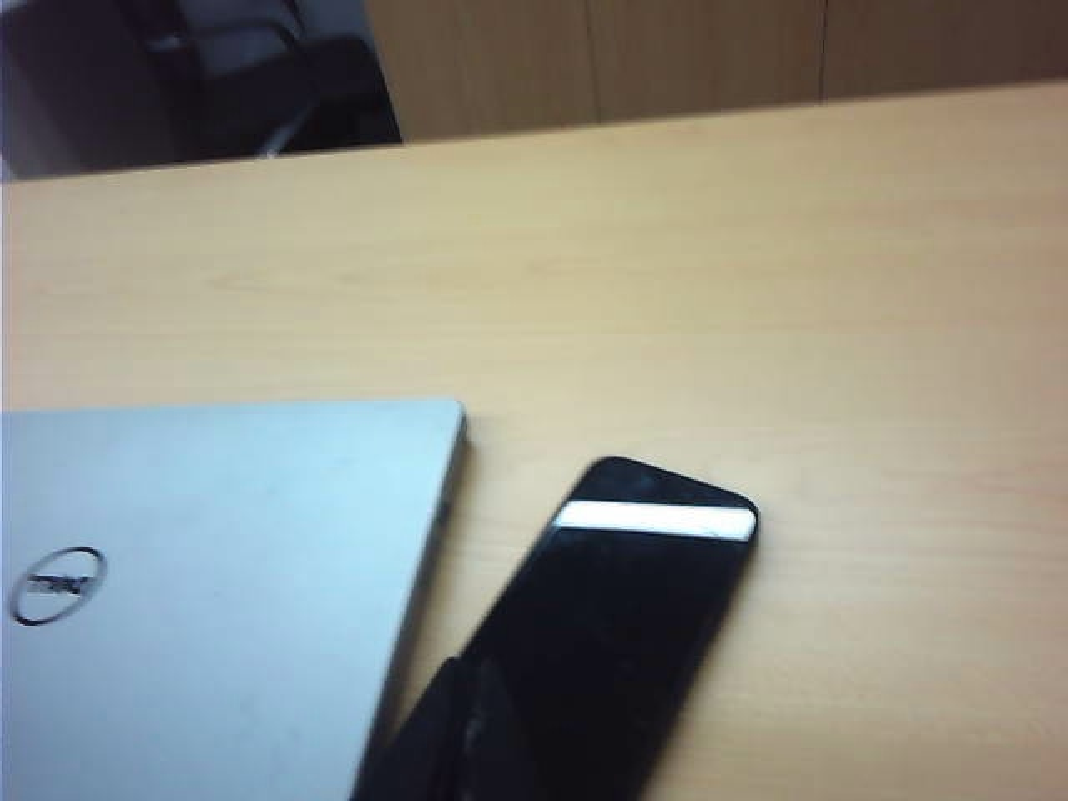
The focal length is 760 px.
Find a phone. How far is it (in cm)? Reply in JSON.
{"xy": [643, 619], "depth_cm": 28.5}
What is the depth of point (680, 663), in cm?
27.1
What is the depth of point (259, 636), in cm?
29.7
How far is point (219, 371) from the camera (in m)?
0.471
